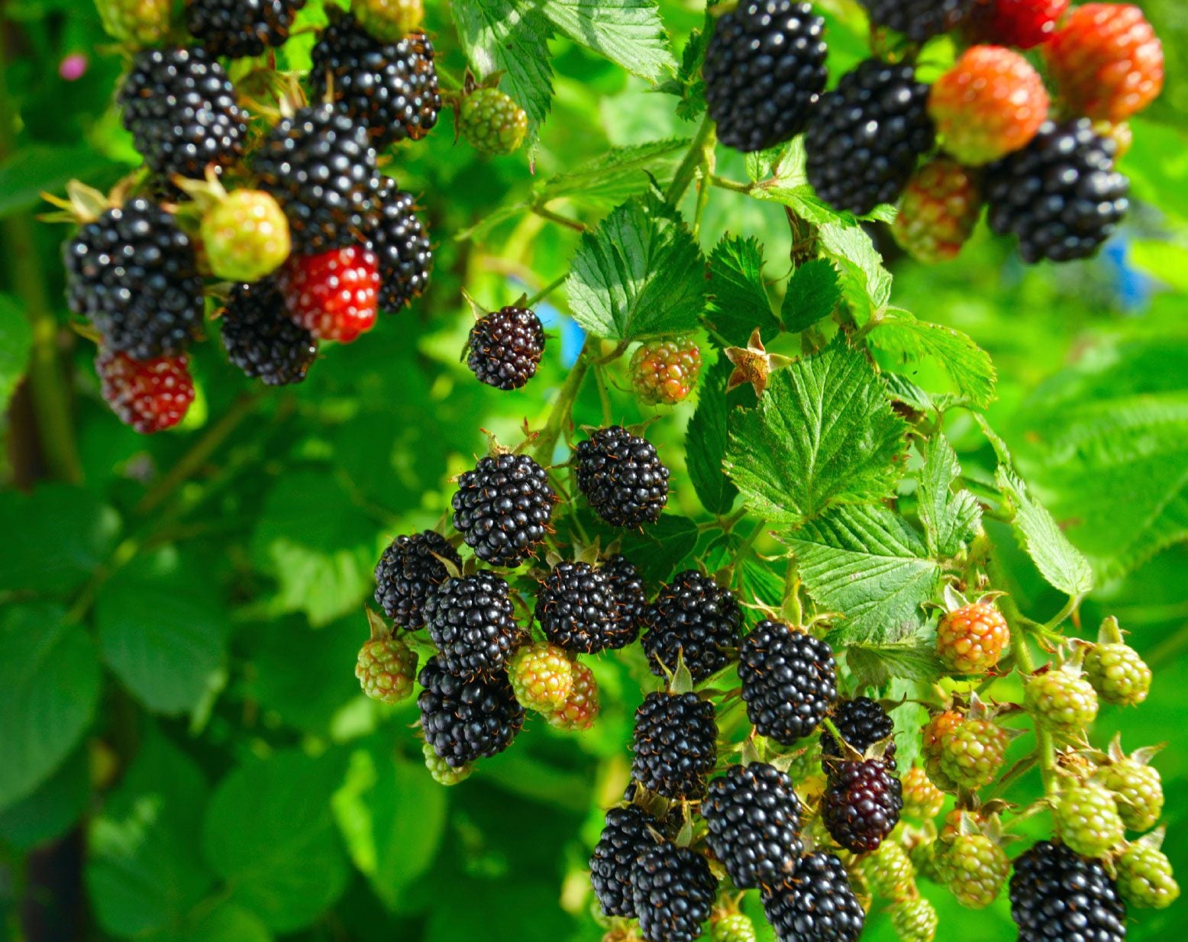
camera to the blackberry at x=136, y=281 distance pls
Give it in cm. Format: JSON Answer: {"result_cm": 22.1}
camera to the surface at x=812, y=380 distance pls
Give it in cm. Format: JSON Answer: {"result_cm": 26.3}
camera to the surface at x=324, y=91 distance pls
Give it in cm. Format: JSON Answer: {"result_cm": 23.8}
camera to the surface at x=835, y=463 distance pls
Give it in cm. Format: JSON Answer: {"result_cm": 26.2}
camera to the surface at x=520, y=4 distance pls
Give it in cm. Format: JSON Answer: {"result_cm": 27.5}
